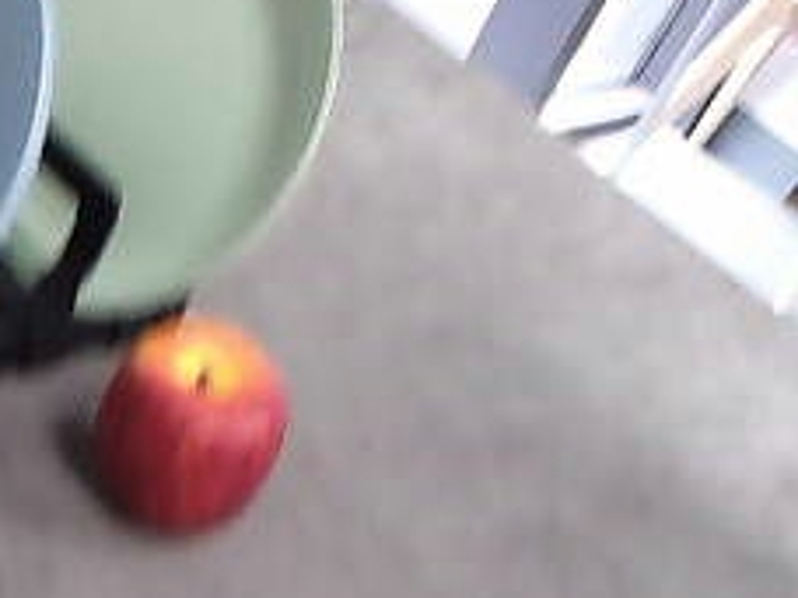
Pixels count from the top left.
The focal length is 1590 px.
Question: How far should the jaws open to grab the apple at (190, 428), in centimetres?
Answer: 6.6 cm.

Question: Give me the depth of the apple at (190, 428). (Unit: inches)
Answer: 22.2 in.

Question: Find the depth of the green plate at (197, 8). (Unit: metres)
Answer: 0.645 m.

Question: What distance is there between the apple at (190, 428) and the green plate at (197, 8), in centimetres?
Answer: 19.4 cm.

